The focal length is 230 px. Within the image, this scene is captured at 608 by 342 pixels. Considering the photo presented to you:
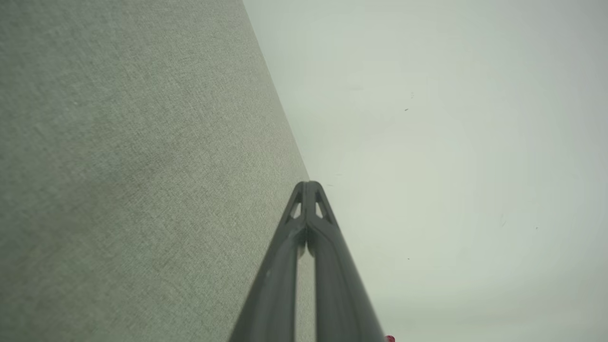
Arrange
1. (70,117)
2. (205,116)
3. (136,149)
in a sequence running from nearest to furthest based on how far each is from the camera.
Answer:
1. (70,117)
2. (136,149)
3. (205,116)

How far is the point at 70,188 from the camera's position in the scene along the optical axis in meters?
0.090

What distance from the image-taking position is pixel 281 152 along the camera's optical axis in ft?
0.833

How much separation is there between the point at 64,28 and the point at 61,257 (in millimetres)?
94

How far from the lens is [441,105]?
1.679 ft

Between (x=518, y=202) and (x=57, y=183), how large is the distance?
2.746 ft

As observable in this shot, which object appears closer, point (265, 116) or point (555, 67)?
point (265, 116)

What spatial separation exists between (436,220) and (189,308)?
2.379 ft

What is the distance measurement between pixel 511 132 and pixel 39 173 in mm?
713

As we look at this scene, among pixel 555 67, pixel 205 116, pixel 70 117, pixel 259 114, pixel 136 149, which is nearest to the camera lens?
pixel 70 117

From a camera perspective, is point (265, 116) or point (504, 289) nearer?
point (265, 116)

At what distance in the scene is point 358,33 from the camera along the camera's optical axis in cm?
47.1

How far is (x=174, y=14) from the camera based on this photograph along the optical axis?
0.147m

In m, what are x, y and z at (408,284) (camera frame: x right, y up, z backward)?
(0.404, -0.451, -0.868)

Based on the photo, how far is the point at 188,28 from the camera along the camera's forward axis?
156 mm

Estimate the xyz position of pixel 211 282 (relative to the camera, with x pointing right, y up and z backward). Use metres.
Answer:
(-0.056, -0.073, -0.145)

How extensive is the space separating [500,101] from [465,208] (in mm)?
302

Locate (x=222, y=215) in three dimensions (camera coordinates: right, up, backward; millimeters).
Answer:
(-54, -35, -159)

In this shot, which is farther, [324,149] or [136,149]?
[324,149]

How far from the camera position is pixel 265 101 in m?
0.240

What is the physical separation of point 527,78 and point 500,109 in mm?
73

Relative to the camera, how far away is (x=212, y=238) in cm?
14.9

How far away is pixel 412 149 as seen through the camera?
58.1 cm
